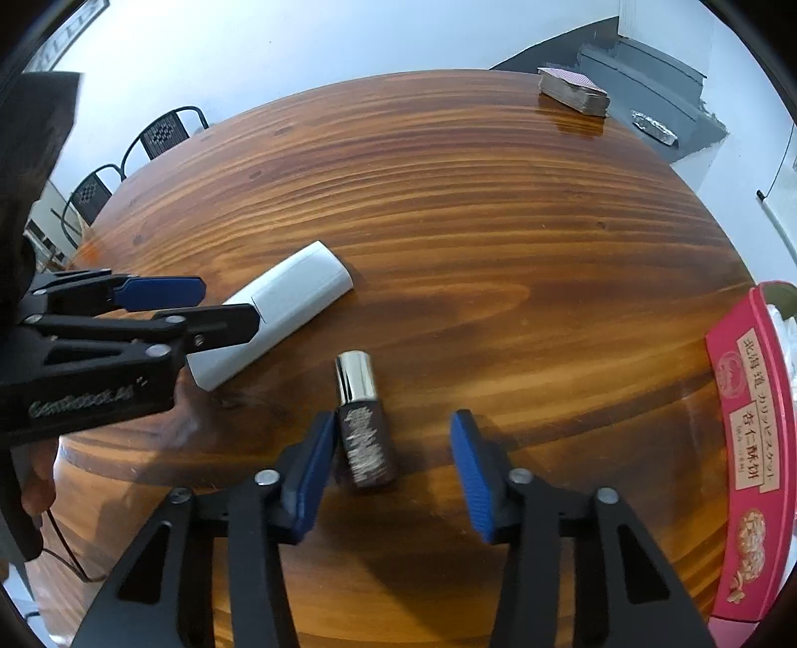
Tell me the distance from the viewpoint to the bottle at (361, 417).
0.116 metres

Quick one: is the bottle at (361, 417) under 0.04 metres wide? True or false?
True

